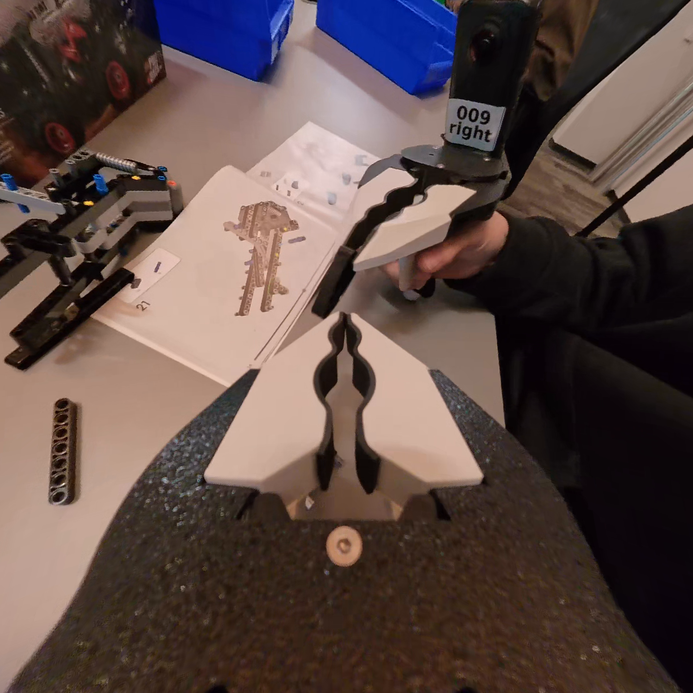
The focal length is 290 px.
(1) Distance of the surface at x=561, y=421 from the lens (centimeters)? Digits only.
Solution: 27.2
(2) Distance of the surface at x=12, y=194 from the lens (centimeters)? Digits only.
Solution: 18.7
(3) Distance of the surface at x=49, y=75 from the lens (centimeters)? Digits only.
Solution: 21.5
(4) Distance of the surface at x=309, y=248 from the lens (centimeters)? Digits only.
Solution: 26.1
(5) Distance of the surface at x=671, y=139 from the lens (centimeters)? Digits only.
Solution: 261.2
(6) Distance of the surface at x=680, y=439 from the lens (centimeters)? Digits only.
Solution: 20.3
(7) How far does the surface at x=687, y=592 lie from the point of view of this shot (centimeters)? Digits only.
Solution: 19.6
